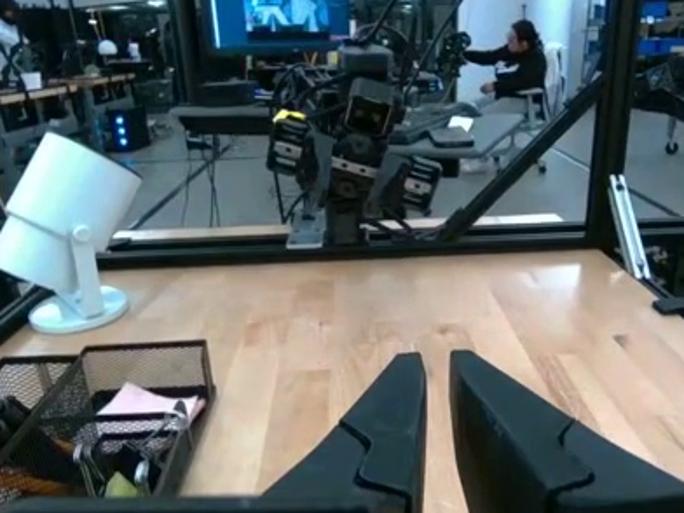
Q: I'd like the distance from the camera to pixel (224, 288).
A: 713 millimetres
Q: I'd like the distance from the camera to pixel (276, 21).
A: 1443 millimetres
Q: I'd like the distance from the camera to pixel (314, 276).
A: 733 millimetres
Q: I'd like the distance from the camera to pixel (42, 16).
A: 4517 millimetres
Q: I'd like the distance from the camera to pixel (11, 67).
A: 4038 millimetres
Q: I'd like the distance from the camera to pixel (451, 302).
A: 637 millimetres
